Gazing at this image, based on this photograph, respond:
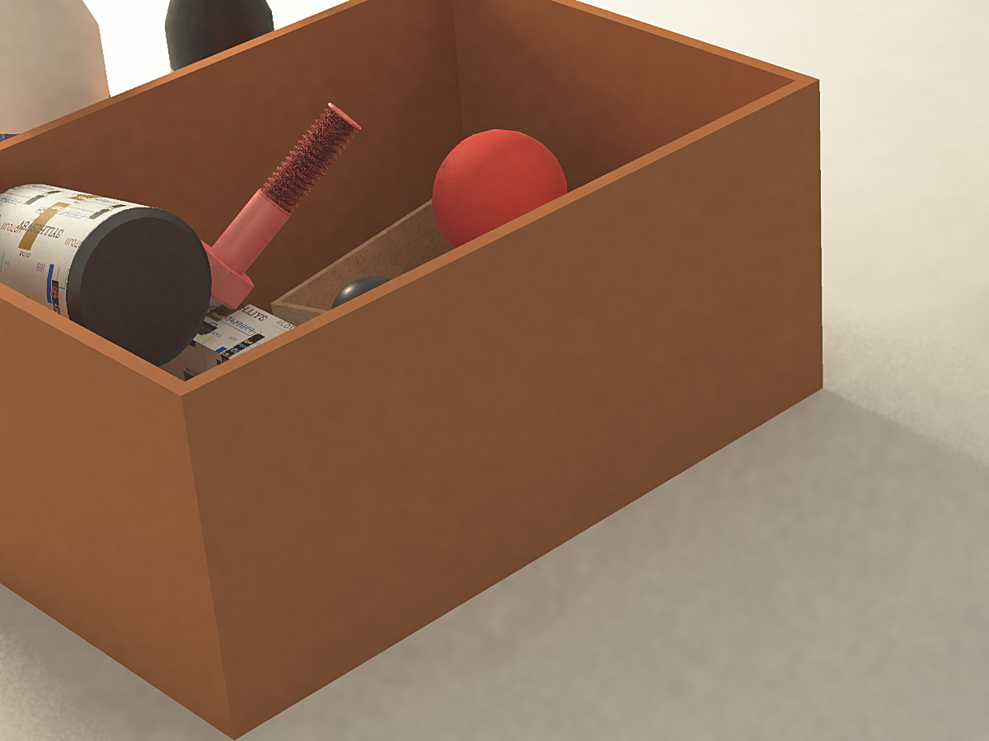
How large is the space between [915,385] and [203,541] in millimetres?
425

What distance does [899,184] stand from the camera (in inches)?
59.36

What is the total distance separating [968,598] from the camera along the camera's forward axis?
3.774 feet

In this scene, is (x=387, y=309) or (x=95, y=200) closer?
(x=387, y=309)

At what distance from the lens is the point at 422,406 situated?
3.653 feet

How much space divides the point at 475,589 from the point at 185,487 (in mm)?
186

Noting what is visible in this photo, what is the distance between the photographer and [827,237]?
1.46m

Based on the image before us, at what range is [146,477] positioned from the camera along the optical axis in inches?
41.92

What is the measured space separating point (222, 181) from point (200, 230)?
0.03 m

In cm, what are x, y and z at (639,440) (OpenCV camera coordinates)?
(6.9, 3.3, 122.6)

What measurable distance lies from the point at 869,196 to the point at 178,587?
0.57 m

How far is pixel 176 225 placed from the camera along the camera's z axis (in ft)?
3.81

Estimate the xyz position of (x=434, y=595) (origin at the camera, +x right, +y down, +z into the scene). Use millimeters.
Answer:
(-27, 100, 1160)

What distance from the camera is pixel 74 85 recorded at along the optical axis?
129.1cm

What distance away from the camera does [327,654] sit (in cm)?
112.3

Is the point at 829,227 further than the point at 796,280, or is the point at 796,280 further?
the point at 829,227

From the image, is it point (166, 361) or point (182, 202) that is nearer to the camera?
point (166, 361)
